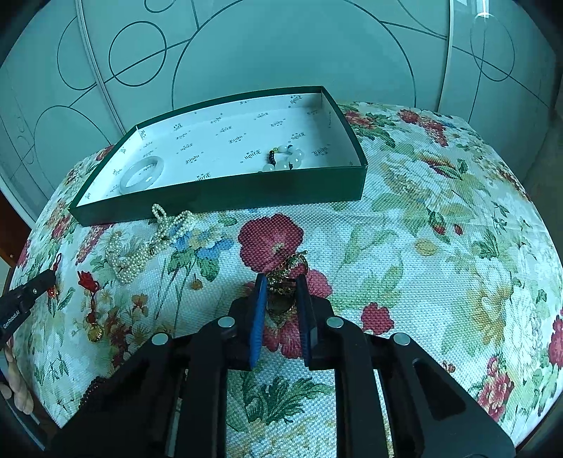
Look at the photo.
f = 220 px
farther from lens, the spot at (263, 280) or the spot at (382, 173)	The spot at (382, 173)
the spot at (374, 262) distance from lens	13.5 cm
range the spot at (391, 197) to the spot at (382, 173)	3.3 cm
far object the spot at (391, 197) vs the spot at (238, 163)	The spot at (238, 163)
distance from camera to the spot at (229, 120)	29.3 cm
